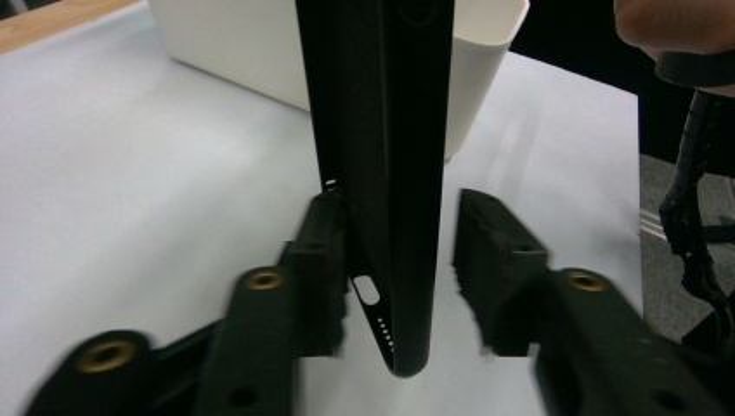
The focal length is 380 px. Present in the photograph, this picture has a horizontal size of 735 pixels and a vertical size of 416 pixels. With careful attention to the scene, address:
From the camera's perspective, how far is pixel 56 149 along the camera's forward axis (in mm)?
244

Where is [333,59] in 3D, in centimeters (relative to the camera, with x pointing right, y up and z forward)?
(-1.1, 4.7, 11.8)

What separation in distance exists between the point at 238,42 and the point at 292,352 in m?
0.27

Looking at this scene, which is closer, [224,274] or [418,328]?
[418,328]

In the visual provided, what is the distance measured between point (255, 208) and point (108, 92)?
168 millimetres

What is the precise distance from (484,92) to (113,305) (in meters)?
0.23

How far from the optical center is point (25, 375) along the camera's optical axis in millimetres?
160

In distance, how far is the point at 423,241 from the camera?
0.08 m

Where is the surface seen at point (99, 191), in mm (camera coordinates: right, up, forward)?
(-163, 10, 227)

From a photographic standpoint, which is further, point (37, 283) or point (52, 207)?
point (52, 207)

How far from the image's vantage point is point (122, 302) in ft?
0.61

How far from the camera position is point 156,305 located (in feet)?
0.61

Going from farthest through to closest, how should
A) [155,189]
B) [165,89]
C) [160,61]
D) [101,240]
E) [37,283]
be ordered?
[160,61] → [165,89] → [155,189] → [101,240] → [37,283]

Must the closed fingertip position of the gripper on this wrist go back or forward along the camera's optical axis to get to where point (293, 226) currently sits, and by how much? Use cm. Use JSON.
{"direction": "forward", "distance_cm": 11.3}

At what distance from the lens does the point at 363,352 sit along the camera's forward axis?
183mm

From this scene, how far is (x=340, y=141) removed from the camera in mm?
139

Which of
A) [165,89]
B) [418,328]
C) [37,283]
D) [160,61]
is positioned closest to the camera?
[418,328]

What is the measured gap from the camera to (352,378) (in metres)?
0.17

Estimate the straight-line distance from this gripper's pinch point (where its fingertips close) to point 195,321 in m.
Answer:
0.13

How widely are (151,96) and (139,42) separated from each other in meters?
0.09

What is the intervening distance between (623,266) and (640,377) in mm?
227

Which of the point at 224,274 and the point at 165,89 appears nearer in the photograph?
the point at 224,274

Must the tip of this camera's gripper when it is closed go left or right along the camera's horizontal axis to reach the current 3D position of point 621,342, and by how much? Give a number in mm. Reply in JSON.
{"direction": "right", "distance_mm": 28}

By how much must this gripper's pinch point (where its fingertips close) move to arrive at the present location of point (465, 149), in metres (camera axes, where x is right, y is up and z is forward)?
(0.066, 0.053, 0.178)

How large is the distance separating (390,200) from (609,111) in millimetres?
373

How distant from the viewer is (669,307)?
917 mm

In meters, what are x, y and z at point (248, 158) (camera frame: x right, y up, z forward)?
(-0.082, 0.034, 0.259)
